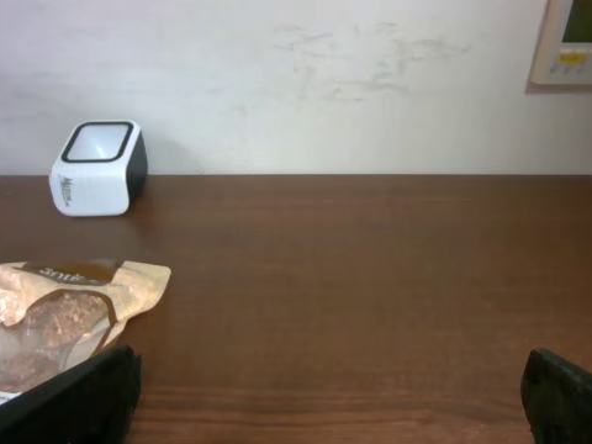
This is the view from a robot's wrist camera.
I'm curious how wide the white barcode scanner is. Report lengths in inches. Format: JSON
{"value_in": 5}
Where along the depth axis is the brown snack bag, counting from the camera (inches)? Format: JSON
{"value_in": 12}
